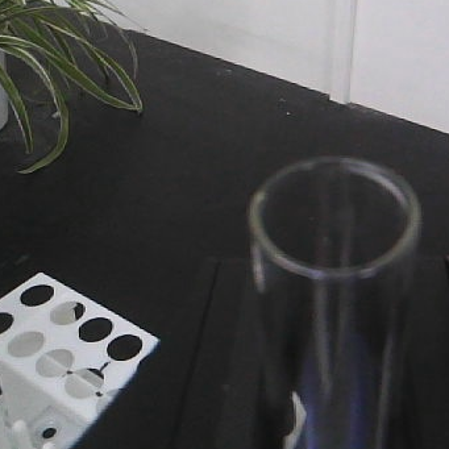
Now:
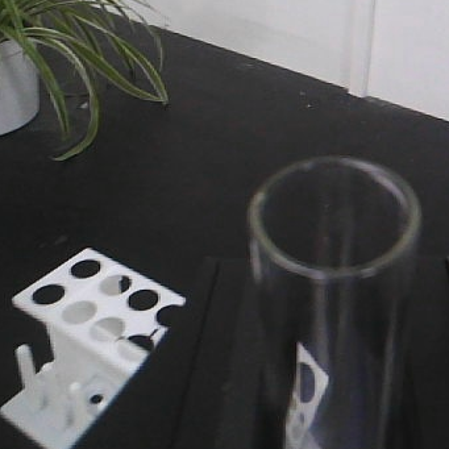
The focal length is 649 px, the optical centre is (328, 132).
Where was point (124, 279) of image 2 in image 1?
[78, 306]
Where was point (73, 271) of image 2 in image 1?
[23, 298]
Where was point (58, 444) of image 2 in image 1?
out of view
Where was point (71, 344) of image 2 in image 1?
[17, 378]
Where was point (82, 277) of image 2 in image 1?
[32, 304]
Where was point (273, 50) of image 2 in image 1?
[252, 56]
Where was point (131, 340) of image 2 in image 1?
[78, 375]
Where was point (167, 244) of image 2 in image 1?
[134, 262]
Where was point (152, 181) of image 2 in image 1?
[121, 194]
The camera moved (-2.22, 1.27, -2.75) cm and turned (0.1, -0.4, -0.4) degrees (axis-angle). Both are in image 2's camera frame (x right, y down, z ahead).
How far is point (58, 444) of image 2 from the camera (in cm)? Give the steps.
Same point in image 1: out of view, so can't triangulate
Estimated depth ~ 48.1 cm
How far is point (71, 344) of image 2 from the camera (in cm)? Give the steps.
Same point in image 1: (17, 378)
Lens distortion: small
Without the rotation = (17, 378) rotated by (-0.1, 0.4, 0.4) degrees = (21, 376)
Parallax in x = 21 - 71 = -50 px
Pixels from centre = 21 - 328 = -307 px
Depth = (focal length * move right - pixels from centre * move ahead) / parallax = (649 * (-2.22) - (-307) * (-2.75)) / (-50) = (-1440.78 - 844.25) / (-50) = -2285.03 / (-50) = 45.7 cm
